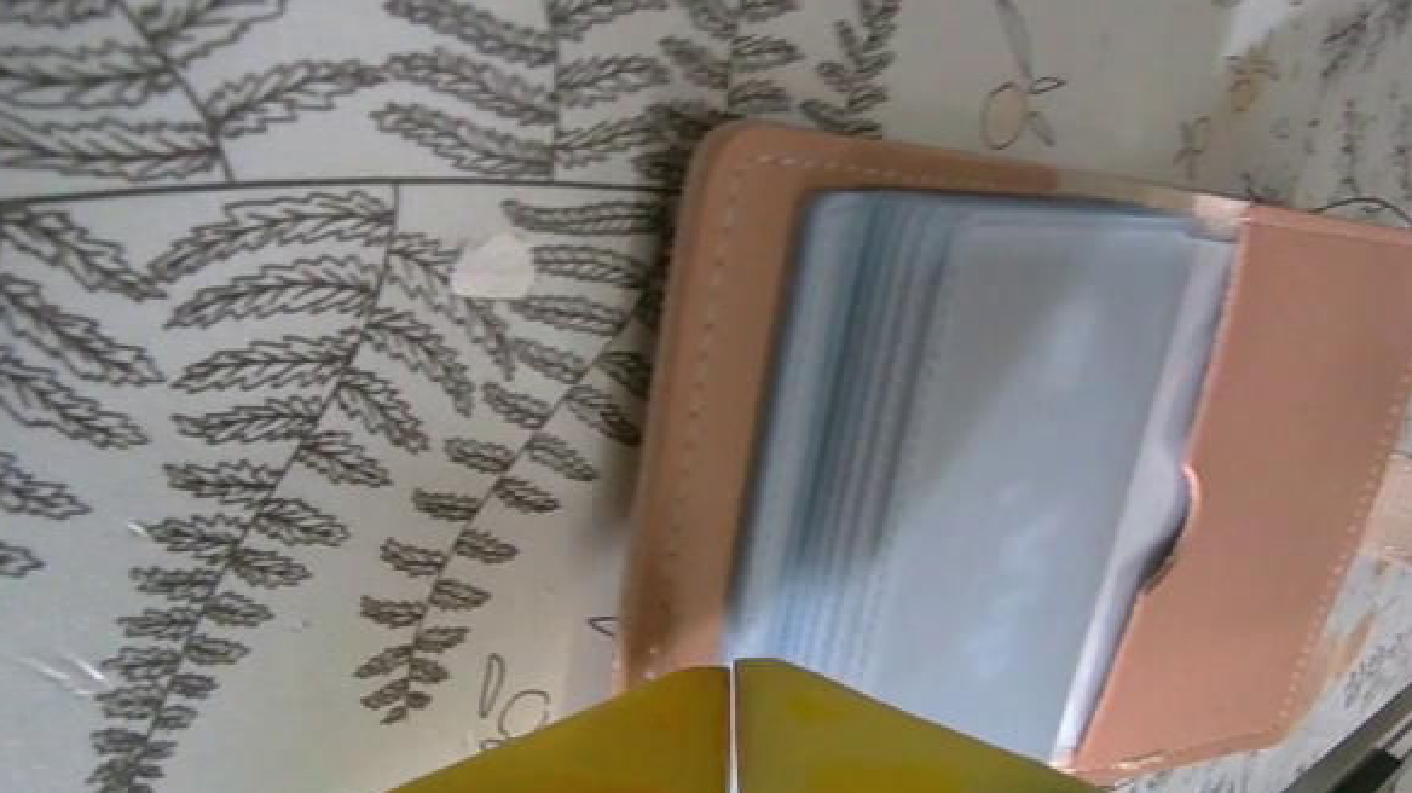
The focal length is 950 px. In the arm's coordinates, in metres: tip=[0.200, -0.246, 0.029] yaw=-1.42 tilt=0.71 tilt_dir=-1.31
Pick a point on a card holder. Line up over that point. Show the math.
Card holder: pixel (1333, 303)
Where the gripper would land: (694, 676)
Error right in the picture ≈ 0.121 m
Error up in the picture ≈ 0.018 m
Picture right, in the arm's axes = (cos(yaw), sin(yaw)) = (cos(-1.42), sin(-1.42)) = (0.150, -0.989)
Picture up, in the arm's axes = (-sin(yaw), cos(yaw)) = (0.989, 0.150)
Move = error right × picture right + error up × picture up = 0.121 × (0.150, -0.989) + 0.018 × (0.989, 0.150) = (0.036, -0.117) m
New position = tip + move = (0.200, -0.246) + (0.036, -0.117) = (0.236, -0.363) m
Length of the move = √(0.036² + (-0.117)²) = 0.122 m
Already lined up (within 0.02 m)? 0.122 ≥ 0.02, so no
